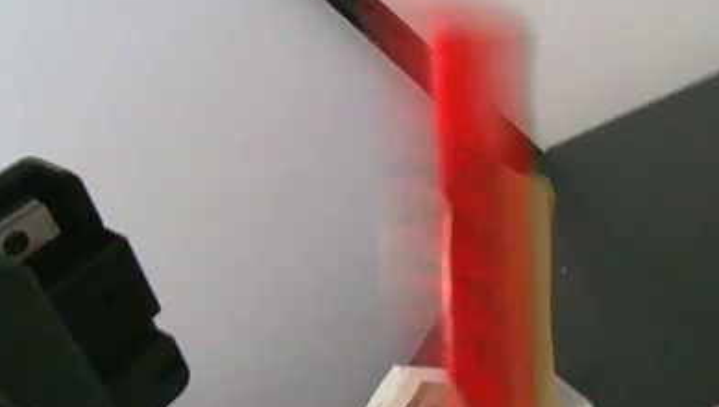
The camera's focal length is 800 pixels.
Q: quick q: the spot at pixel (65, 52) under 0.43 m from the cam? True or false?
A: false
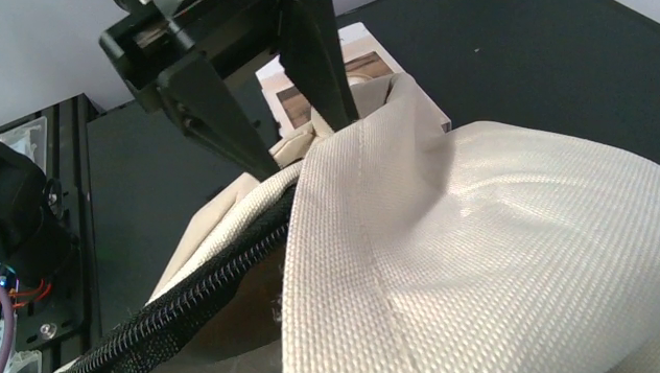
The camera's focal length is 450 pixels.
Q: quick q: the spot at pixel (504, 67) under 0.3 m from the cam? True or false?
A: false
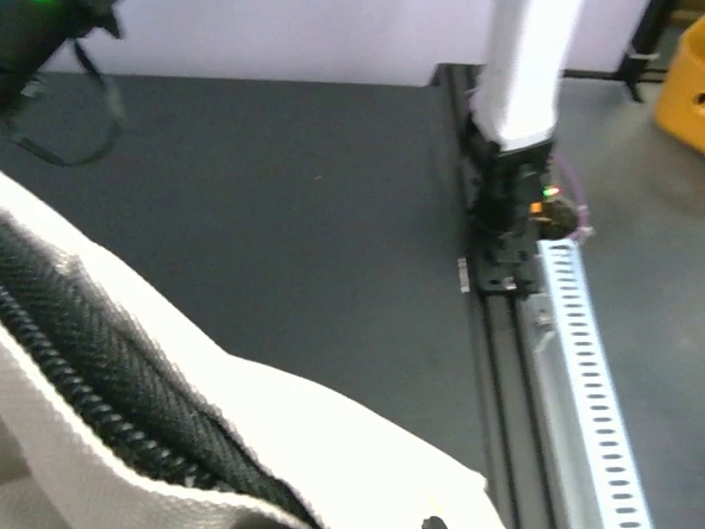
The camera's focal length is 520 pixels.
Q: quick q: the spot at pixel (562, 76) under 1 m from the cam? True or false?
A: true
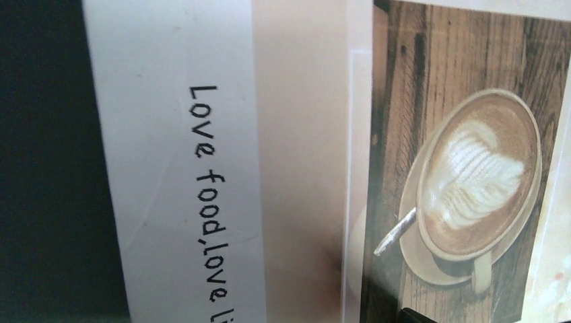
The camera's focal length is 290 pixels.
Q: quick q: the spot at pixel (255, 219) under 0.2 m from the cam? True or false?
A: true
